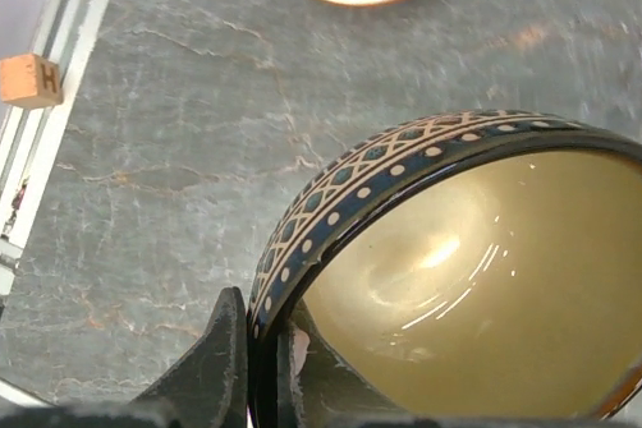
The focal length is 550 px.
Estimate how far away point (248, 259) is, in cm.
35.6
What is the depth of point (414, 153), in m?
0.103
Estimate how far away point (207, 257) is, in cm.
36.2
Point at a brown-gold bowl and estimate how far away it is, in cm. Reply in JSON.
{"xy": [490, 297], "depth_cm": 17.0}
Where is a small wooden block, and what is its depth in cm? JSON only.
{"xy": [30, 78], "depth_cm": 37.5}
